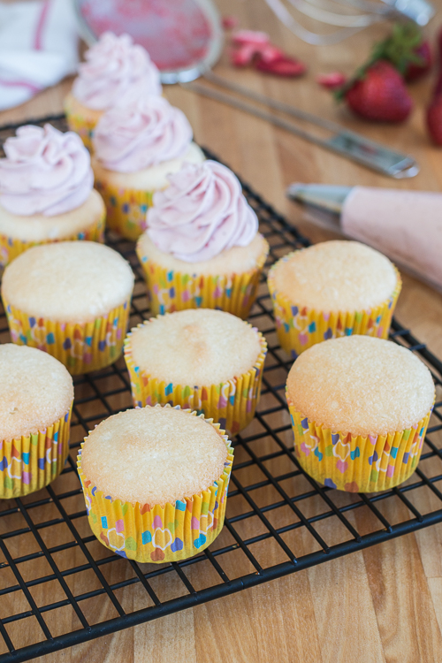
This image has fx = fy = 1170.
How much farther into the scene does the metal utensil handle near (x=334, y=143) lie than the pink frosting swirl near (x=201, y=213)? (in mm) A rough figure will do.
194 millimetres
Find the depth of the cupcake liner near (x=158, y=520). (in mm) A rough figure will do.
471 millimetres
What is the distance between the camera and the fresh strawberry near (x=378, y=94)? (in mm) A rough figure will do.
794 millimetres
